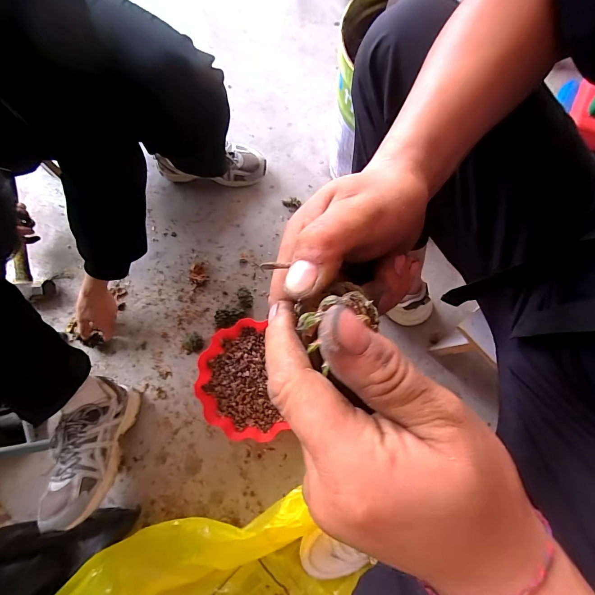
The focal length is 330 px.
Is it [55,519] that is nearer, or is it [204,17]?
[55,519]

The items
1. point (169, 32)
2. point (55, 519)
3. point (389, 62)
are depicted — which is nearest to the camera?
point (389, 62)

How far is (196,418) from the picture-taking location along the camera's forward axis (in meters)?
0.679

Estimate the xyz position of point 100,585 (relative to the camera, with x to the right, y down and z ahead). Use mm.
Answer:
(-324, 475, 538)

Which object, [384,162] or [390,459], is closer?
[390,459]

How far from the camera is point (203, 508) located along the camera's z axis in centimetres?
64.1

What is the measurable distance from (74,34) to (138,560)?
748mm

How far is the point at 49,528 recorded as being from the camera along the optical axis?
0.470 m

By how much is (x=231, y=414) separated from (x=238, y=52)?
101.1 cm

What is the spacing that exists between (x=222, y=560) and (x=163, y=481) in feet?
0.685

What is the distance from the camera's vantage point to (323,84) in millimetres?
911

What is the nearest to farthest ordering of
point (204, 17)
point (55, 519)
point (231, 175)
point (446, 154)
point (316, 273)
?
point (316, 273)
point (446, 154)
point (55, 519)
point (231, 175)
point (204, 17)

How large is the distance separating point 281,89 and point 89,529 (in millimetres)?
1107

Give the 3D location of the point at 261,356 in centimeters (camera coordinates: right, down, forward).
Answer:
(-7.5, 12.2, 67.4)

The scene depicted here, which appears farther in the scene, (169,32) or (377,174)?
(169,32)

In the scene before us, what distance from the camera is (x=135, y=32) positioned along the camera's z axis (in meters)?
0.375

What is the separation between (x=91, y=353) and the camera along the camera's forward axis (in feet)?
2.359

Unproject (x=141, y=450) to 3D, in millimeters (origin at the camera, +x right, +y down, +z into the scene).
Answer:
(-317, 312, 665)

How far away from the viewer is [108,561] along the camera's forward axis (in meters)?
0.549

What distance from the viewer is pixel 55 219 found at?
0.811 m

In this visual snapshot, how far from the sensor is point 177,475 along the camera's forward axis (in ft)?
2.148

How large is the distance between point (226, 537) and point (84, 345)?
1.634 ft

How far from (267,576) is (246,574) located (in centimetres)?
3.7
